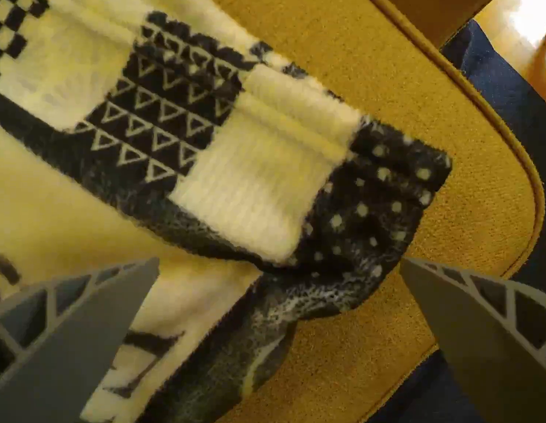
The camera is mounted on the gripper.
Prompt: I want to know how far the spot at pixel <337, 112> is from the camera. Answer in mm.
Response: Roughly 122 millimeters.

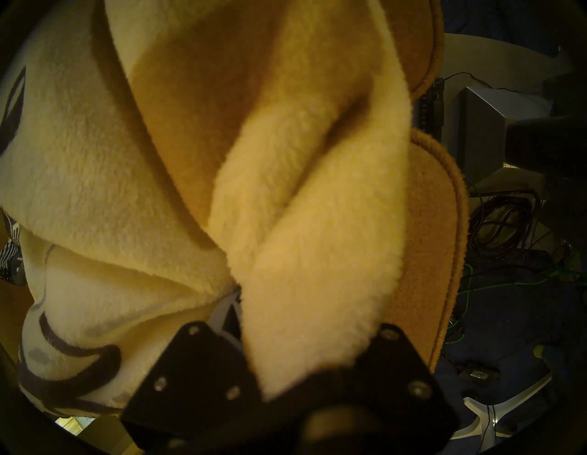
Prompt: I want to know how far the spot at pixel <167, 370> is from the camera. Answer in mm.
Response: Roughly 60 millimeters.

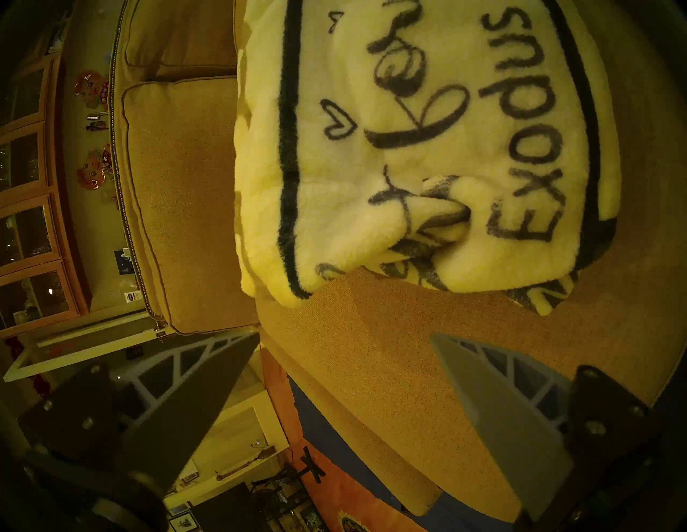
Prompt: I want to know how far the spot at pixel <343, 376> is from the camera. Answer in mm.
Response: Roughly 389 millimeters.

